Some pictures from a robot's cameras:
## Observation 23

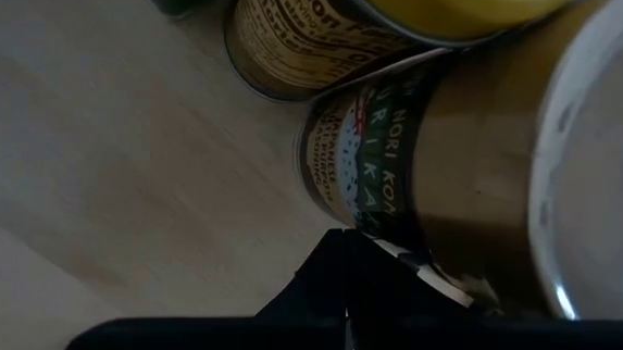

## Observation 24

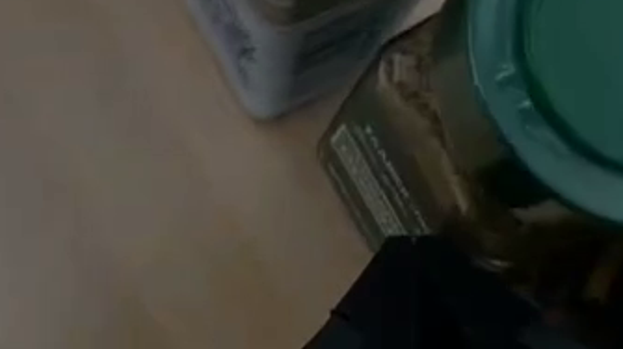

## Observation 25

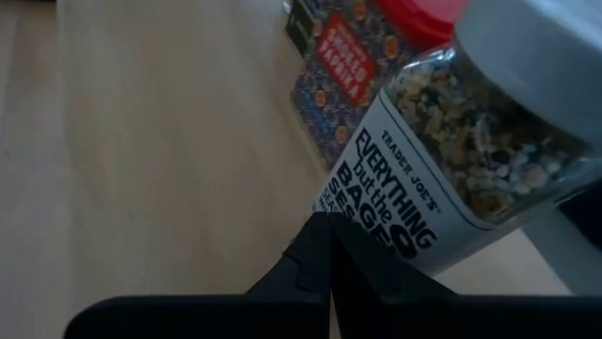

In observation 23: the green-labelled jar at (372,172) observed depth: 8.6cm.
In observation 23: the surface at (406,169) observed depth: 7.4cm.
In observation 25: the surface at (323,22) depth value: 14.2cm.
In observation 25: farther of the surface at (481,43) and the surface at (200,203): The surface at (200,203).
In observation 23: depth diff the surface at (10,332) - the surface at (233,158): 10.5cm.
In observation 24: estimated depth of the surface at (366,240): 15.8cm.
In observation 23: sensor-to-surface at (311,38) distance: 7.5cm.
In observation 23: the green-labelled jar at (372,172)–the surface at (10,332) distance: 29.8cm.
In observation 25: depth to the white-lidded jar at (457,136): 7.1cm.
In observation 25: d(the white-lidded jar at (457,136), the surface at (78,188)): 12.3cm.
